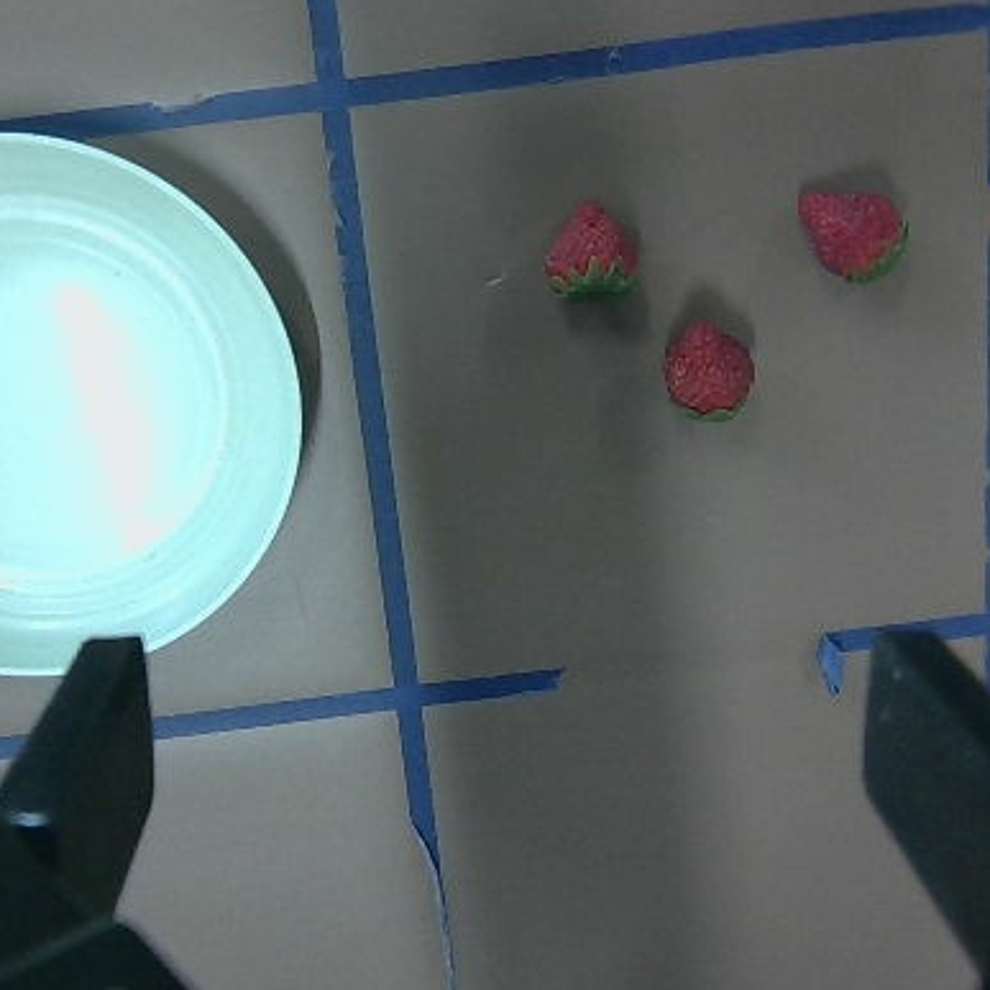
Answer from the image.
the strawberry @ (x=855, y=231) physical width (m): 0.032
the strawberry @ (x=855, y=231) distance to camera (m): 0.413
